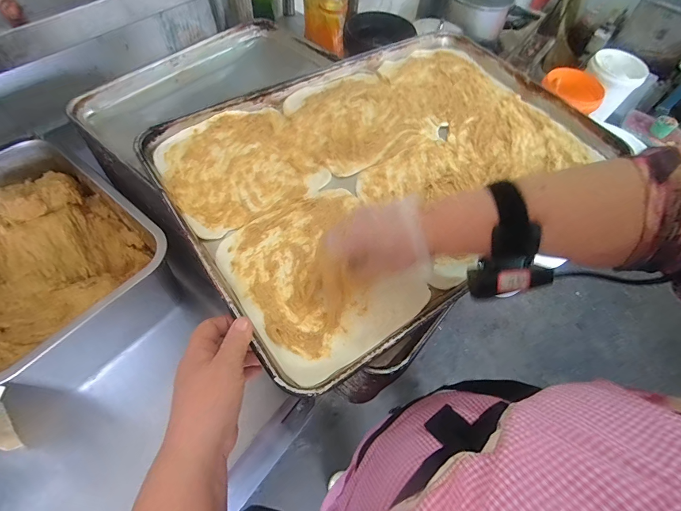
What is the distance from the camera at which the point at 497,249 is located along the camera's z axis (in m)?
0.299

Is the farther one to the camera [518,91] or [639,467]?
[518,91]

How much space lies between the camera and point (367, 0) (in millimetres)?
1503

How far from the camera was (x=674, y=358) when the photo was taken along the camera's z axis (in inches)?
48.32

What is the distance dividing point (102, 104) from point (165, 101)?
0.323 feet

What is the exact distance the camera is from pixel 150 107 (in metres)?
0.587

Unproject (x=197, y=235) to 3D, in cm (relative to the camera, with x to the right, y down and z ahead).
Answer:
(-16.5, -2.3, 39.7)

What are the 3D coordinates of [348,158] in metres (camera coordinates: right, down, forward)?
(0.011, -0.134, 0.479)

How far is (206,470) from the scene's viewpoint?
9.47 inches

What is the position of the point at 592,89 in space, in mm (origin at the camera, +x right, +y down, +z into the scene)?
(1413, -930, 1946)

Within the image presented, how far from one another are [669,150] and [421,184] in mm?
253

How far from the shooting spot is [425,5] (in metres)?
1.906

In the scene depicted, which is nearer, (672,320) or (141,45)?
(141,45)

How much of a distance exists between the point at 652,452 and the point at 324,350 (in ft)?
0.795

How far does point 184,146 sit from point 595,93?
2.353 meters

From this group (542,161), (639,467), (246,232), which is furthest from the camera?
(542,161)

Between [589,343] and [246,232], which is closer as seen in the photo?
[246,232]

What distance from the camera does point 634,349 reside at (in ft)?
4.307

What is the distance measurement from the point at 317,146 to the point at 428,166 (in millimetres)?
158

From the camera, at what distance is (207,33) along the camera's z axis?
97.5 cm

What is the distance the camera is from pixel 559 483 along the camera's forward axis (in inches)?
7.18

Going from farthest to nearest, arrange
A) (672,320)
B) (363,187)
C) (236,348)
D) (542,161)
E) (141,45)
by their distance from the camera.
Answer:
(672,320)
(141,45)
(542,161)
(363,187)
(236,348)

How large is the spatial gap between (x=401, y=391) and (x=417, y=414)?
98.4cm
